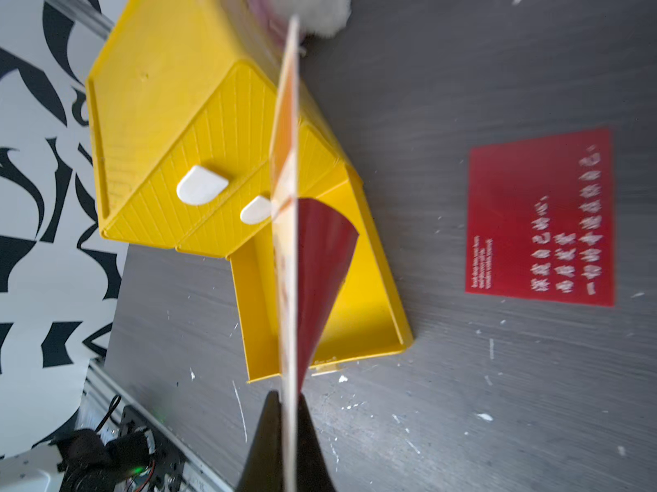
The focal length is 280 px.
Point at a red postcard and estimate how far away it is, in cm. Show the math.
Position in the image: (540, 193)
Endpoints: (540, 138), (540, 299)
Size in the image = 299 - 138 = 161 px
Actual size ≈ 13.7 cm
Distance = focal length * actual size / size in the image = 280 * 13.7 / 161 = 23.8 cm
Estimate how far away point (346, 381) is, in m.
0.323
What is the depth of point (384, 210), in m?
0.328
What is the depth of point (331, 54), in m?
0.407
